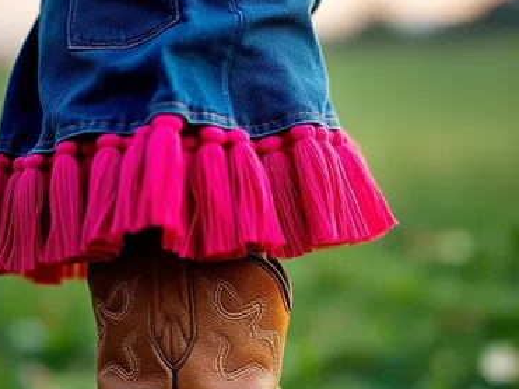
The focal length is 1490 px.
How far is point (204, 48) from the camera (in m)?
0.735
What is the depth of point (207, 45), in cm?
73.5
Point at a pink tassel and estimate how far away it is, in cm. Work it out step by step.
Pixel: (213, 200)
Opposite edges: (207, 128), (217, 258)
Size in pixels = sqrt((217 - 207)^2 + (258 - 128)^2) = 130 px
Physical size ≈ 6.3 cm
Depth = focal length * physical size / size in pixels = 1490 * 6.3 / 130 = 72.2 cm
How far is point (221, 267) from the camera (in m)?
0.764
